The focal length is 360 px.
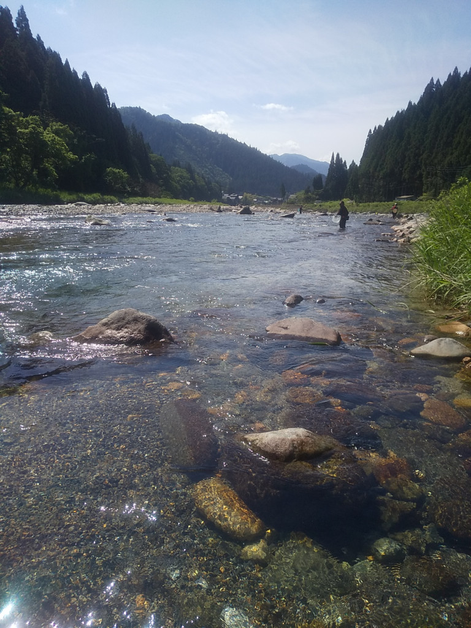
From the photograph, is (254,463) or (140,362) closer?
(254,463)

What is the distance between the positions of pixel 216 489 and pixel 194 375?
1.90 meters

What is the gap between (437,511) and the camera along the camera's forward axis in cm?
240

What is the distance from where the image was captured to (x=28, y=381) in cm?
403

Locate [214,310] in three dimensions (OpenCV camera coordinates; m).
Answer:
(-0.40, -0.07, 6.99)

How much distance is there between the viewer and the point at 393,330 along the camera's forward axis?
6.03 meters

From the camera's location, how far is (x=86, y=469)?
269cm

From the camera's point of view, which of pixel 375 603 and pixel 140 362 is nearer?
pixel 375 603

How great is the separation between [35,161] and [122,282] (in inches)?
1772

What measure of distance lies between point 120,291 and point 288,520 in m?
6.86

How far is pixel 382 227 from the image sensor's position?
33.5 m

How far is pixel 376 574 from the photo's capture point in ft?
6.52

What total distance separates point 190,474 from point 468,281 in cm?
544

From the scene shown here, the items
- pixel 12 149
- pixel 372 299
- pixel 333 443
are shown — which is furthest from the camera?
pixel 12 149

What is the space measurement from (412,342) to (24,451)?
205 inches

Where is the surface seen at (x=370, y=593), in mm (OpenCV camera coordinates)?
(716, 1482, 1880)

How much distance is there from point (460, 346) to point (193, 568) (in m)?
4.55

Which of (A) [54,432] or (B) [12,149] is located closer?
(A) [54,432]

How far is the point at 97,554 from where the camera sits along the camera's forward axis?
6.68ft

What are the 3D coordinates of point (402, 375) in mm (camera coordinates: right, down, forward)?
(2065, 761, 4387)

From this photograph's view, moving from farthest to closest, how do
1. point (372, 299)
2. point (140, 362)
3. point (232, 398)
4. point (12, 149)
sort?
point (12, 149)
point (372, 299)
point (140, 362)
point (232, 398)

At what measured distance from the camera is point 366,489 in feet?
8.55

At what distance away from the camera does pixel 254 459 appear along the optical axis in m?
2.89
